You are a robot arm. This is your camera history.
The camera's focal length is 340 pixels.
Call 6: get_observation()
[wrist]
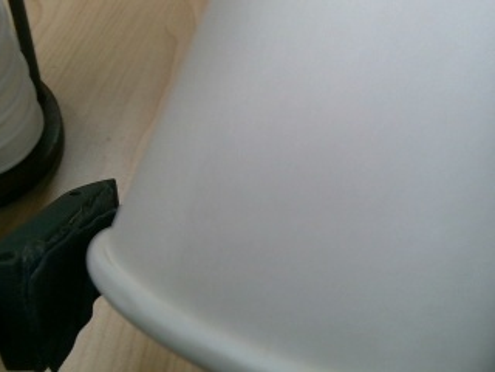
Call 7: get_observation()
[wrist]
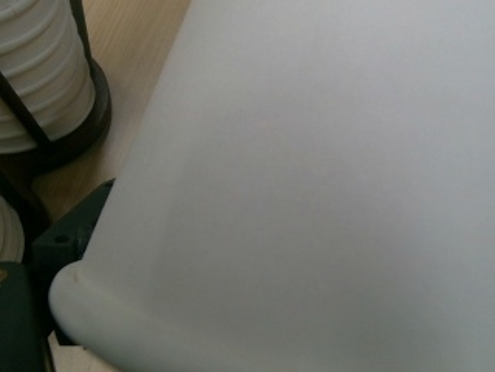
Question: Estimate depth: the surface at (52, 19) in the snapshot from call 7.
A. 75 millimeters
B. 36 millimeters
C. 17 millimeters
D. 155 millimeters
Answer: D.

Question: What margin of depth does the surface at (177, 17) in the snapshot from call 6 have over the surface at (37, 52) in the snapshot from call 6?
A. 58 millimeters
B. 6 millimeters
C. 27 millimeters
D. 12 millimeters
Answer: A.

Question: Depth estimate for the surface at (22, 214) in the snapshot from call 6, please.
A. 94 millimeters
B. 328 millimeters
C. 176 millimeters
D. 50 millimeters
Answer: C.

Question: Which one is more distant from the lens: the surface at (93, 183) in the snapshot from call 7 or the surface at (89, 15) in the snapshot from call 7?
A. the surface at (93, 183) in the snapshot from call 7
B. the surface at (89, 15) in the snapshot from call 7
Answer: B.

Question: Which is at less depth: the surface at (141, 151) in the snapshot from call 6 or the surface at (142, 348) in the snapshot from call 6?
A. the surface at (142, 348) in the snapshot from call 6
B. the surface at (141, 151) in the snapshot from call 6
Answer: A.

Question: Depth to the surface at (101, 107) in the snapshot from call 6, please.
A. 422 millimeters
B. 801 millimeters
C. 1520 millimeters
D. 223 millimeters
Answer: D.

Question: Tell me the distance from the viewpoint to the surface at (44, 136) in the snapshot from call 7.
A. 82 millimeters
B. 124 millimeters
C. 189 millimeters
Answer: C.

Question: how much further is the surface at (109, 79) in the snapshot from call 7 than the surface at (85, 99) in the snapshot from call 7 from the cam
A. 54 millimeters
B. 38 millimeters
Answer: B.

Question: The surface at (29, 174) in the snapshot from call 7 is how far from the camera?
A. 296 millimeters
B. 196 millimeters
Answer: B.

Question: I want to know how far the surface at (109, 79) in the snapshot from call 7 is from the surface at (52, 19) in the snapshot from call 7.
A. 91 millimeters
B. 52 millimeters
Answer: A.

